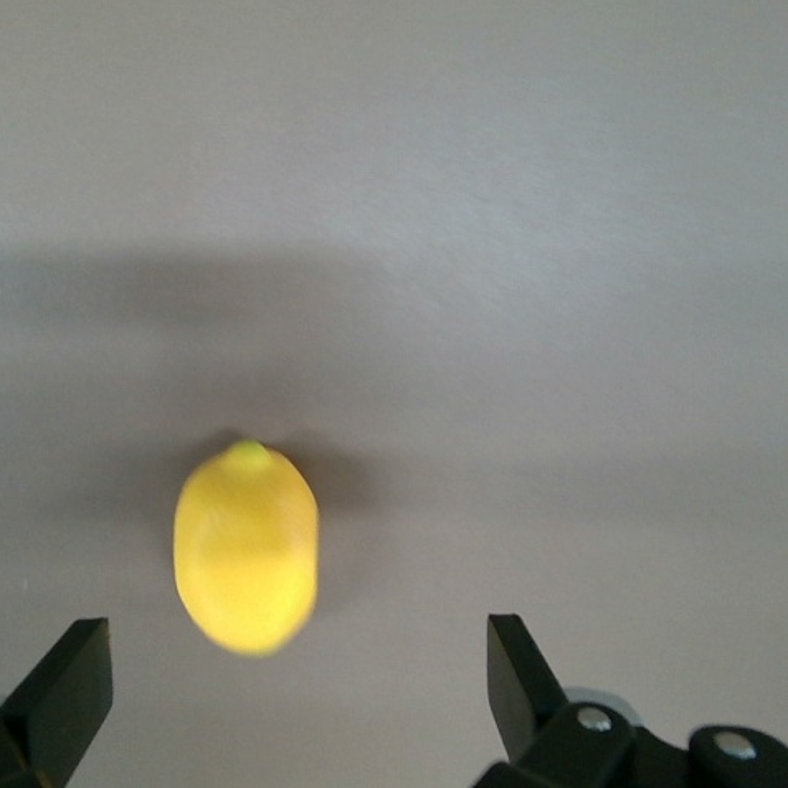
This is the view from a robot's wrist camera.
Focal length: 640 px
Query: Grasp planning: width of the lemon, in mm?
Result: 56 mm
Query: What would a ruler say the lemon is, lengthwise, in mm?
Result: 87 mm
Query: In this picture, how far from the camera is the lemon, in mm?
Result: 247 mm
